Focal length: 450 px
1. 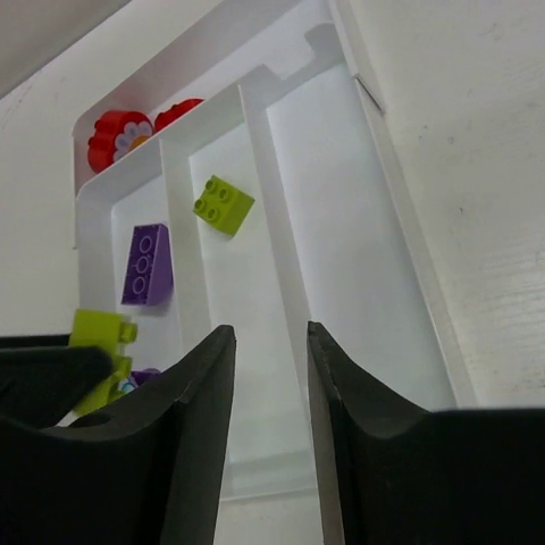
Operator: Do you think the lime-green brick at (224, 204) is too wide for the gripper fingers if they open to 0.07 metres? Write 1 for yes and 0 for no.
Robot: 0
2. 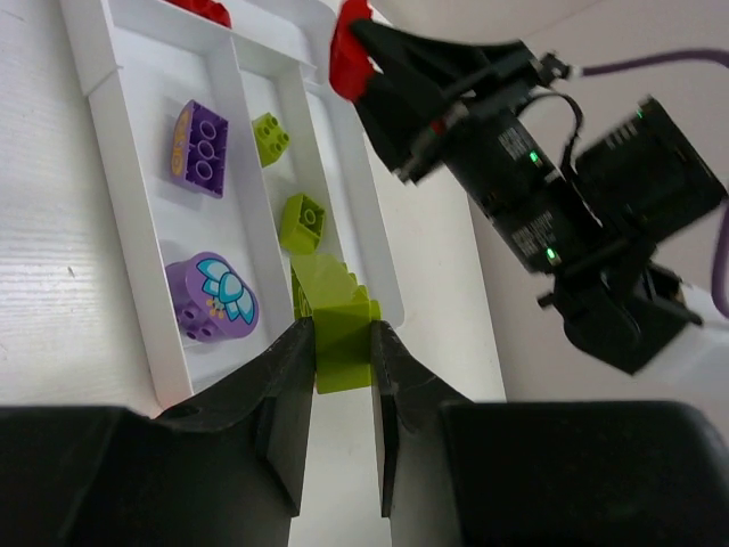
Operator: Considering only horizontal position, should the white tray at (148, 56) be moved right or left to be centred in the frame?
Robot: right
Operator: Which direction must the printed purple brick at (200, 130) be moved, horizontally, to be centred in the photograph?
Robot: right
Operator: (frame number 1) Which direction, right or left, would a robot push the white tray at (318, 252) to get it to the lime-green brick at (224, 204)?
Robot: left
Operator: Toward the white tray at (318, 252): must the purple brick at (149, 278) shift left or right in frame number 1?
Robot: right
